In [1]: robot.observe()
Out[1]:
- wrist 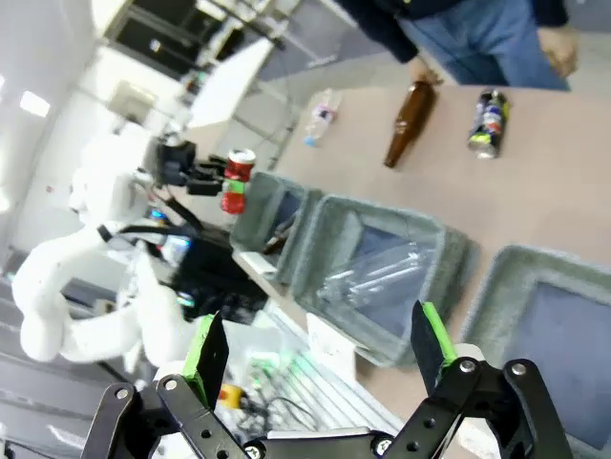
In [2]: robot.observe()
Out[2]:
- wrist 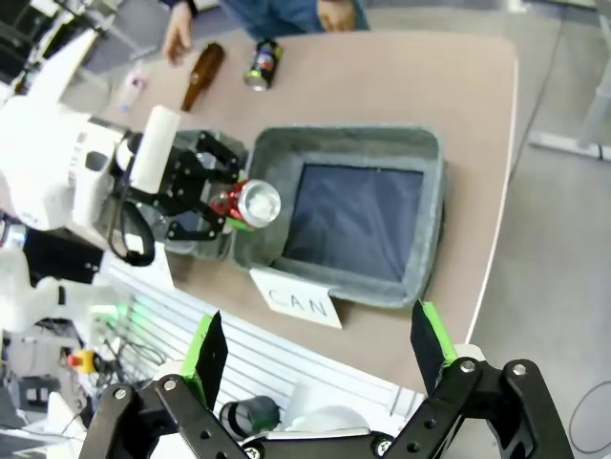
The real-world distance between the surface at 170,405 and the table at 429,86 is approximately 1.9 ft.
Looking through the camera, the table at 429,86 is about 1.7 ft away.
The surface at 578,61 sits 3.7 ft from the camera.
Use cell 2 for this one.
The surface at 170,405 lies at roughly 0.3 ft from the camera.
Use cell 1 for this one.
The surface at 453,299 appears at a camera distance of 1.6 ft.
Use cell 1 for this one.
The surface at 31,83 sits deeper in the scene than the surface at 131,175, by 7.6 ft.
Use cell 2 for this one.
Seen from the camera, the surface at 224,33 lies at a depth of 7.6 ft.
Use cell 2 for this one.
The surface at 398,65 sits 1.8 ft from the camera.
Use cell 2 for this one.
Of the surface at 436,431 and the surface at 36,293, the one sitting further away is the surface at 36,293.
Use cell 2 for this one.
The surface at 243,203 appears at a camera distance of 1.2 ft.
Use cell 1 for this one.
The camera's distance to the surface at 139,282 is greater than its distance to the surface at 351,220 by 4.8 ft.
